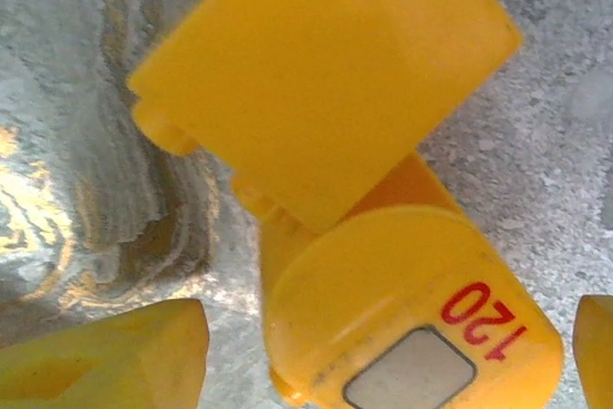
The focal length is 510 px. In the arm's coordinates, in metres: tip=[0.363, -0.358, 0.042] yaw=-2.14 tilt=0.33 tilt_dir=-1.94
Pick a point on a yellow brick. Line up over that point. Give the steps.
Yellow brick: at (329, 99)
Spot straight below the gripper: (387, 323)
Error right in the image ≈ -0.011 m
Error up in the image ≈ 0.047 m
Image right, in the arm's axes = (cos(yaw), sin(yaw)) = (cos(-2.14), sin(-2.14)) = (-0.539, -0.842)
Image up, in the arm's axes = (-sin(yaw), cos(yaw)) = (0.842, -0.539)
Move = error right * image right + error up * image up = -0.011 * (-0.539, -0.842) + 0.047 * (0.842, -0.539) = (0.046, -0.016) m
New position = tip + move = (0.363, -0.358) + (0.046, -0.016) = (0.409, -0.374) m
Length of the move = sqrt(0.046^2 + (-0.016)^2) = 0.049 m
Lined up before the move (within 0.02 m)? 0.049 >= 0.02, so no
